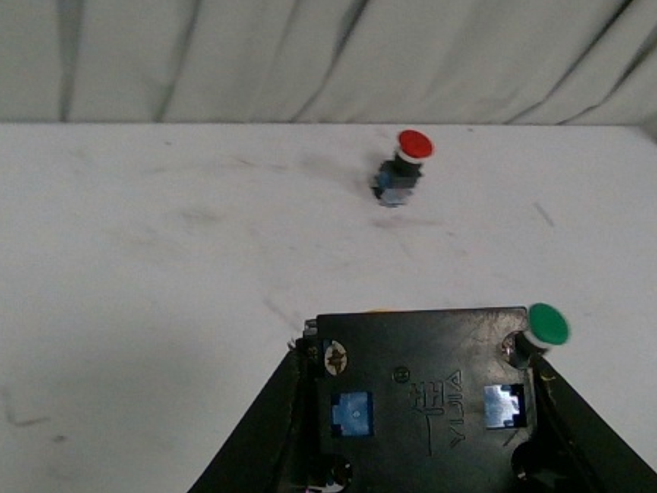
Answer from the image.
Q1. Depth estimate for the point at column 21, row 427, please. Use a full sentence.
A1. The point at column 21, row 427 has a depth from the camera of 352 millimetres.

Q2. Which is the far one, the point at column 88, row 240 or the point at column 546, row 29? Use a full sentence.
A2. When the point at column 88, row 240 and the point at column 546, row 29 are compared by camera distance, the farther is the point at column 546, row 29.

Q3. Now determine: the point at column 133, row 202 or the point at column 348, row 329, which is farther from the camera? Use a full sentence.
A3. Out of the point at column 133, row 202 and the point at column 348, row 329, the one further from the camera is the point at column 133, row 202.

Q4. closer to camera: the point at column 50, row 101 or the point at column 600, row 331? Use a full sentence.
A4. Weighing the point at column 50, row 101 against the point at column 600, row 331 for camera distance, the nearer is the point at column 50, row 101.

